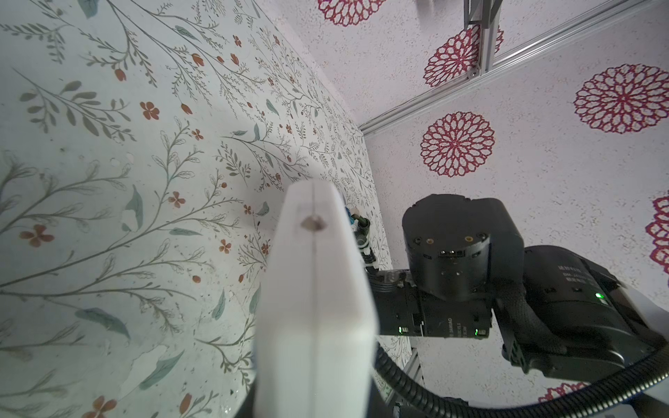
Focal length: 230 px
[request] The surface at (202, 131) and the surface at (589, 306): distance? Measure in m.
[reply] 0.349
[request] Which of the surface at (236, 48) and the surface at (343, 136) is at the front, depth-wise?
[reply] surface at (236, 48)
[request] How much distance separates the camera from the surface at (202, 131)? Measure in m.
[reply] 0.256
